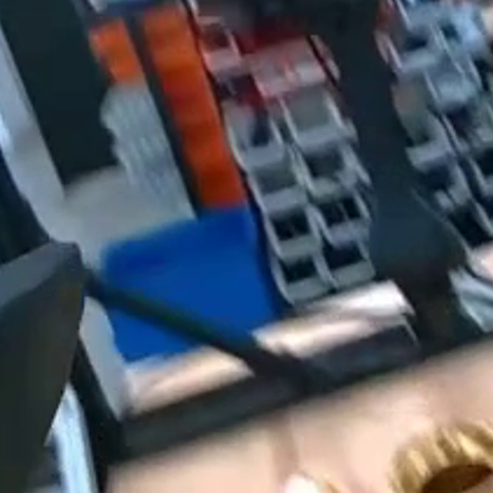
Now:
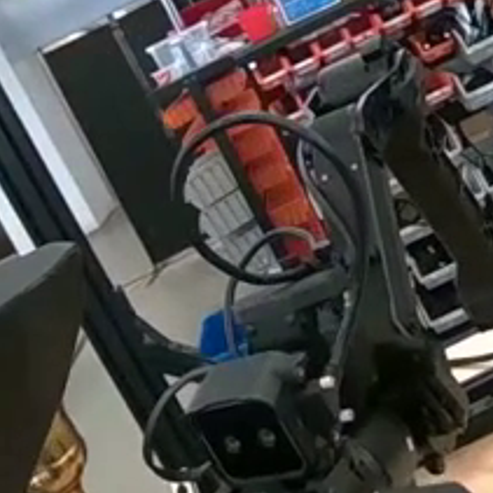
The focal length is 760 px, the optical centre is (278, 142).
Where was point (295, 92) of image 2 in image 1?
[231, 35]
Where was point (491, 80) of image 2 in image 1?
[424, 51]
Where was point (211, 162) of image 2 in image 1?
[136, 93]
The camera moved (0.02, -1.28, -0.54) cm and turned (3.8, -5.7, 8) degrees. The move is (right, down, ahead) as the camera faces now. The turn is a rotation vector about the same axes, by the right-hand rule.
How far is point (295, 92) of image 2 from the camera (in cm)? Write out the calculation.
Match in image 1: (231, 35)
Lens distortion: small
With the camera's turn undone = (231, 35) rotated by (-3.8, 5.7, -8) degrees = (296, 88)
Parallax in y = 88 - 92 = -4 px, too small to triangulate
Estimated depth ≈ 239.0 cm
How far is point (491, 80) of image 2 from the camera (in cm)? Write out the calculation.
Match in image 1: (424, 51)
Lens distortion: small
With the camera's turn undone = (424, 51) rotated by (-3.8, 5.7, -8) degrees = (492, 75)
Parallax in y = 75 - 80 = -5 px, too small to triangulate
Estimated depth ≈ 229.7 cm
